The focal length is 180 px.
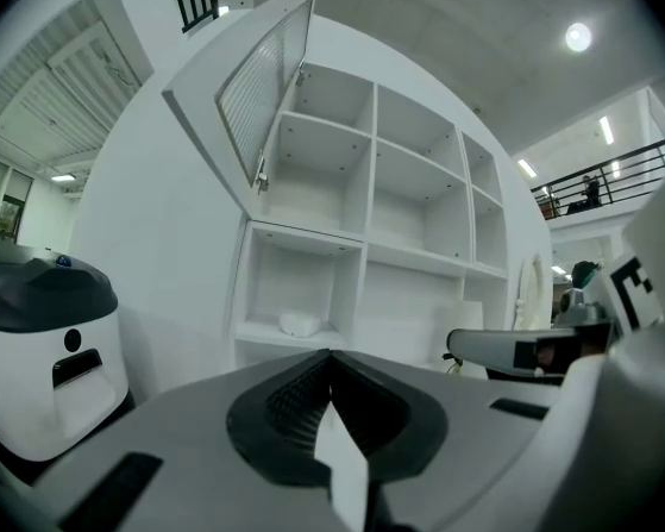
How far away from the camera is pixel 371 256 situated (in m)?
0.60

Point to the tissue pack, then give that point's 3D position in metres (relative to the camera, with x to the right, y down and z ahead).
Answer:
(299,323), at (-0.078, 0.135, 0.409)

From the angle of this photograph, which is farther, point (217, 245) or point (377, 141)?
point (217, 245)

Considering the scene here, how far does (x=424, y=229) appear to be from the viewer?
0.76 meters

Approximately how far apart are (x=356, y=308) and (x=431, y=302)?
0.54 meters

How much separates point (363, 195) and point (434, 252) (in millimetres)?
428

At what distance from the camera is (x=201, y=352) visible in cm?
54.9

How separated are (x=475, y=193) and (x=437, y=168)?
23.0 cm

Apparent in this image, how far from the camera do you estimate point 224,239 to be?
59.2 centimetres

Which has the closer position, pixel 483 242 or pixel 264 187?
pixel 264 187

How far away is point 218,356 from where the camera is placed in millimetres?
564

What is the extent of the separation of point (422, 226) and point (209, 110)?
33.08 inches

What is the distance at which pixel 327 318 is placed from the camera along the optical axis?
0.63m

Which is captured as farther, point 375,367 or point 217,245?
point 217,245

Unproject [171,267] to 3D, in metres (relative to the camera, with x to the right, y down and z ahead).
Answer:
(-0.599, 0.009, 0.536)

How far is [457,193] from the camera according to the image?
1.916 feet

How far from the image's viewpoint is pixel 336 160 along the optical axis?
0.58 metres

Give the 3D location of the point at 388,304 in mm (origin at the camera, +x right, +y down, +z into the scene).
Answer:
(227, 155, 707)
